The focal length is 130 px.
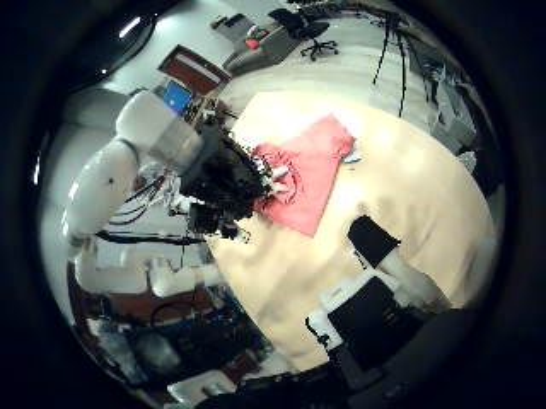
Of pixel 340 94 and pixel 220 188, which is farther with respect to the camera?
pixel 340 94

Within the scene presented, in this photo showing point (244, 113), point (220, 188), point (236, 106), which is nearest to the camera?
point (220, 188)

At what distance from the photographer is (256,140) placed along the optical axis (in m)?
0.476

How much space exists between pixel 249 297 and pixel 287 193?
14.70 inches

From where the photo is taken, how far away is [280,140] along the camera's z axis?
1.323ft

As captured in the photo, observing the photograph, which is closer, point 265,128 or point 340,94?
point 265,128

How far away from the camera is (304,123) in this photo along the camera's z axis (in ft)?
1.181

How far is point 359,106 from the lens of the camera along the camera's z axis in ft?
0.856

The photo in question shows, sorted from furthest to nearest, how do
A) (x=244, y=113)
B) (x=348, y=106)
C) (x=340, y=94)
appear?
1. (x=340, y=94)
2. (x=244, y=113)
3. (x=348, y=106)

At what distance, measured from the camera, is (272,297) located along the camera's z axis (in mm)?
329

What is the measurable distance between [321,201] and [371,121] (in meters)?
0.258

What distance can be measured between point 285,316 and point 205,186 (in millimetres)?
399

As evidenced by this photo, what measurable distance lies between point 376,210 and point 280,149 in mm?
289

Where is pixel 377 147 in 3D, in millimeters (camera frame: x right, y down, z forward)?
(257, -128, 231)

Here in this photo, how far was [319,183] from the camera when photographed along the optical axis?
281 mm

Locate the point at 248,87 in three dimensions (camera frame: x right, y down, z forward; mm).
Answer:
(-463, -2495, 2205)

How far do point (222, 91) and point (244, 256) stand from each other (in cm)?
491.9

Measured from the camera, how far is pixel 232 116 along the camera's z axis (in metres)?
1.553

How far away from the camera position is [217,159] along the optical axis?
0.170 meters

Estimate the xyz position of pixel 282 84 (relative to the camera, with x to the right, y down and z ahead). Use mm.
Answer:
(208, -1867, 1583)

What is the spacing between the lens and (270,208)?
0.343 m

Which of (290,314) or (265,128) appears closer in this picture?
(290,314)

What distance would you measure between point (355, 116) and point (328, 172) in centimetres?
19.7
